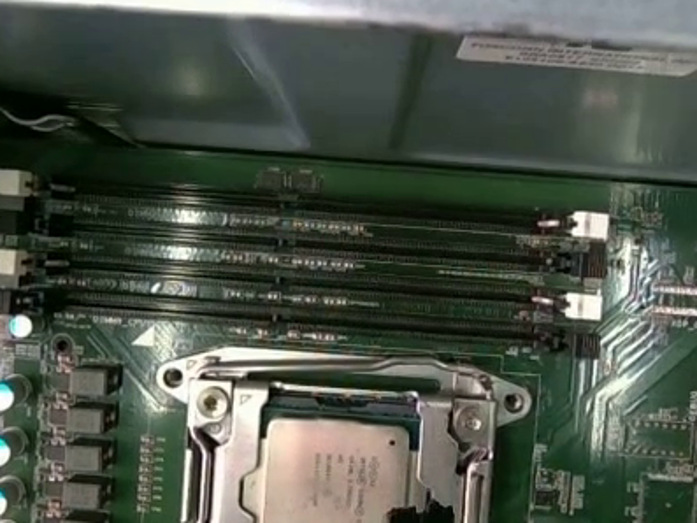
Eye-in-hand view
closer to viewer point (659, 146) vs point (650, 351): Point (659, 146).
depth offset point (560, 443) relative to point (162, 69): 6.4 cm.
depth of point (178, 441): 19.5 cm.
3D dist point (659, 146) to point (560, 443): 9.0 cm.
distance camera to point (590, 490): 19.2 cm.
